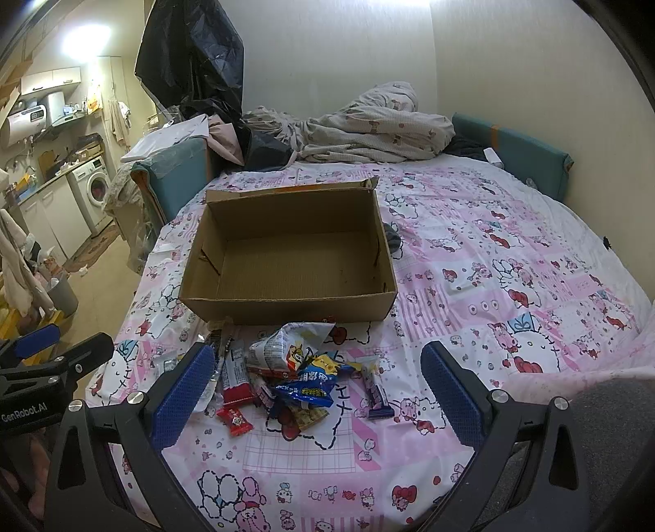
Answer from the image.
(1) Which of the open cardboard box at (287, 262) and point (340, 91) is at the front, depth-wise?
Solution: open cardboard box at (287, 262)
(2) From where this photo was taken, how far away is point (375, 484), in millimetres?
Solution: 177
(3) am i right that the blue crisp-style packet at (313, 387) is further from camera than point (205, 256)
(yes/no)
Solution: No
